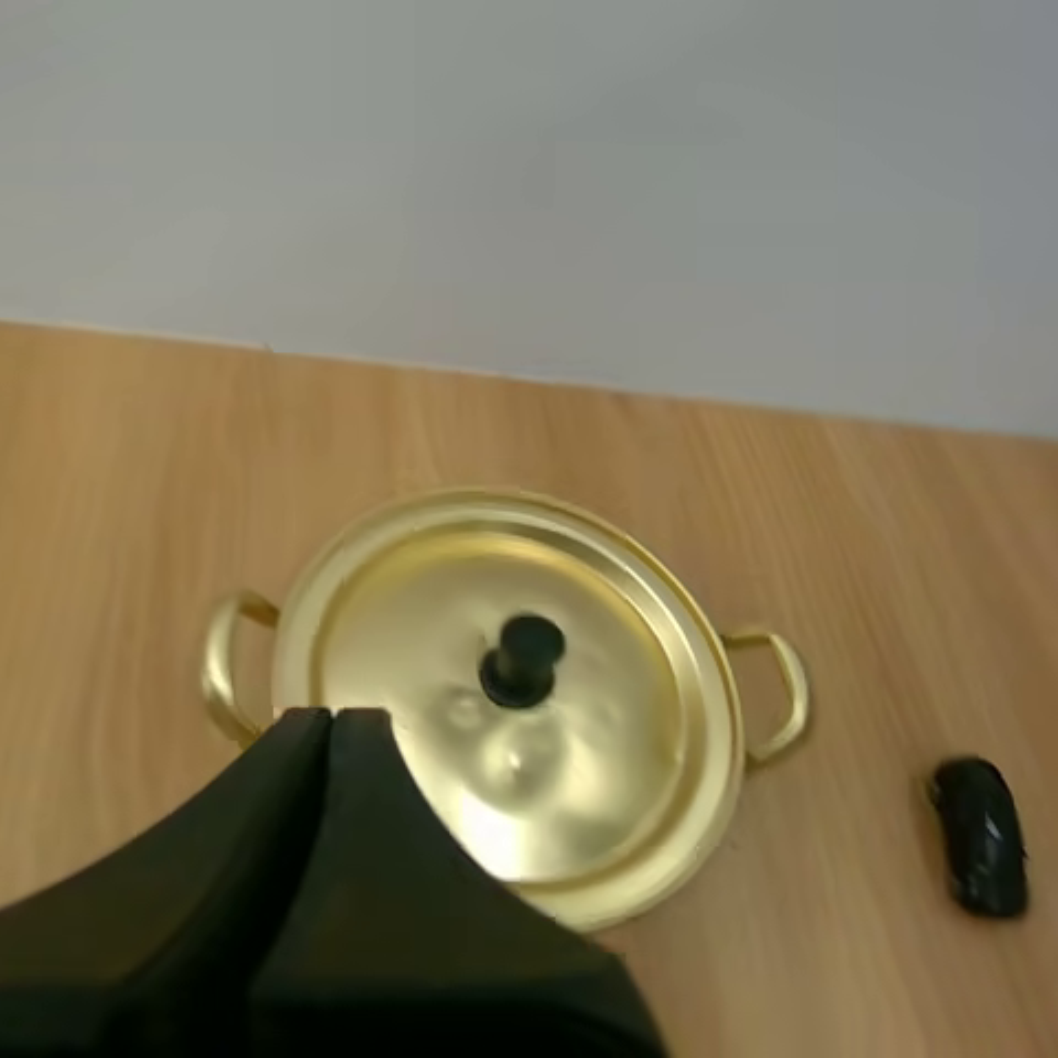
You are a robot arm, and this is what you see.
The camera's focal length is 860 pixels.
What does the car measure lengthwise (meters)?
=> 0.066 metres.
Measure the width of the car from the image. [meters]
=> 0.033 metres.
